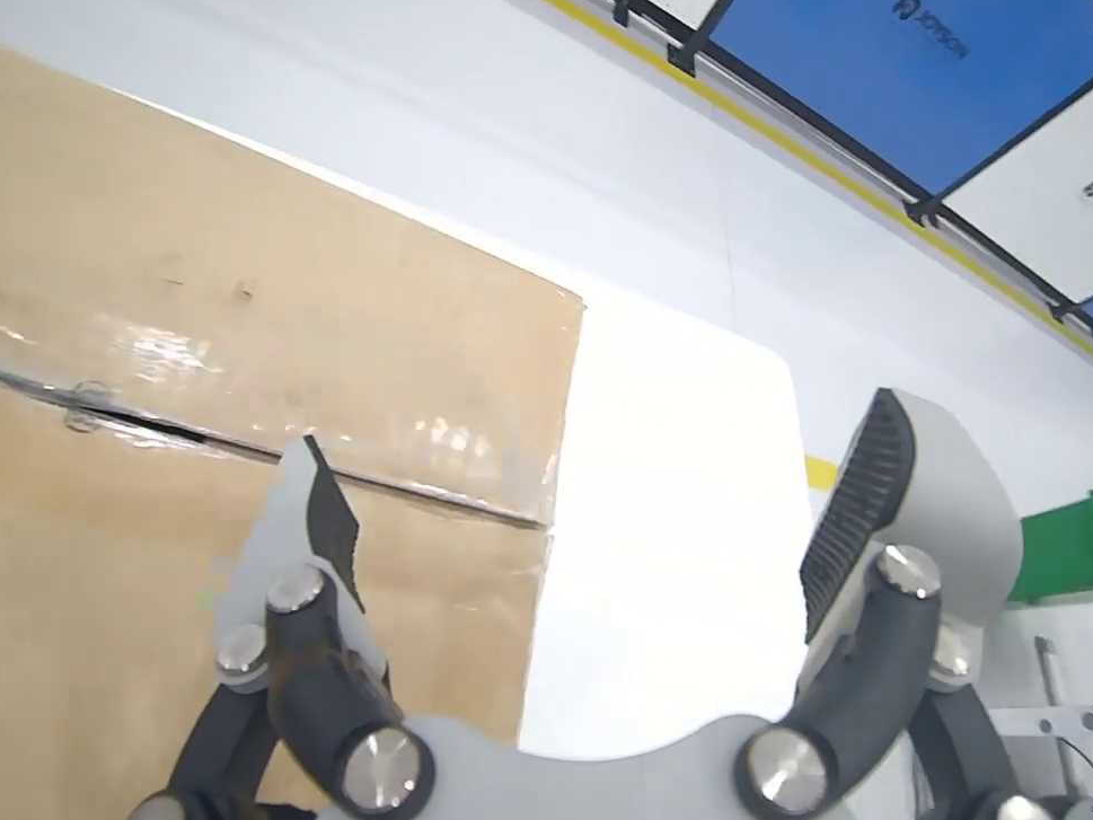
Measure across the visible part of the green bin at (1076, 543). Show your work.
Actual size ≈ 21.3 cm
Edge pixels: (1074, 503), (1088, 591)
Size in pixels = √((1088 - 1074)² + (591 - 503)²) = 89 px
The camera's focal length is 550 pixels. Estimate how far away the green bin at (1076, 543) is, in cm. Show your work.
Depth = focal length · actual size / size in pixels = 550 · 21.3 / 89 = 131.6 cm
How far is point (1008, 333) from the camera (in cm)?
269.8
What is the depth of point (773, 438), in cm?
53.8
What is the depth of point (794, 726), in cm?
6.2
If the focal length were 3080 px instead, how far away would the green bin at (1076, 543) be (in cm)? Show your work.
Depth = focal length · actual size / size in pixels = 3080 · 21.3 / 89 = 737.1 cm
